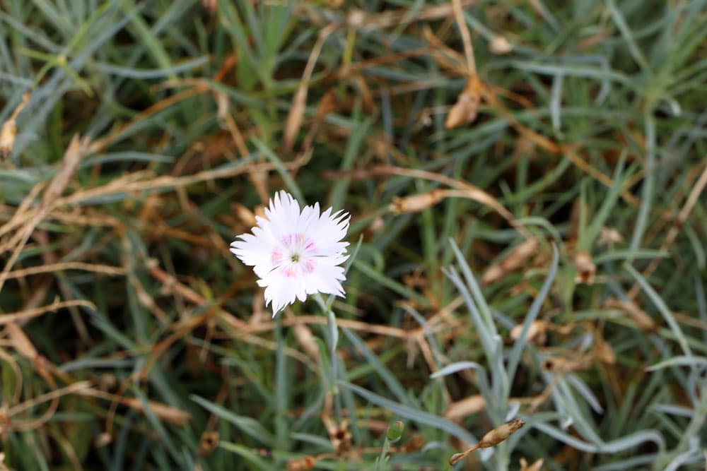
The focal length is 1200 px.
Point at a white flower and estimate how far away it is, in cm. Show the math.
Location: (295, 251)
Endpoints: (242, 260), (346, 242)
Span in the image = √((346 − 242)² + (260 − 242)²) = 106 px
True span ≈ 2.8 cm
Depth = focal length × true span ÷ span in the image = 1200 × 2.8 ÷ 106 = 31.7 cm
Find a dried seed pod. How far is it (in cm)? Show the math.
Location: (491, 438)
Endpoints: (449, 462), (524, 420)
Span in the image = √((524 − 449)² + (462 − 420)²) = 86 px
True span ≈ 2.3 cm
Depth = focal length × true span ÷ span in the image = 1200 × 2.3 ÷ 86 = 32.1 cm
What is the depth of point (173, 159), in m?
0.476
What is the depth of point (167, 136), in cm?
47.9
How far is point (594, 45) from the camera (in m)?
0.484
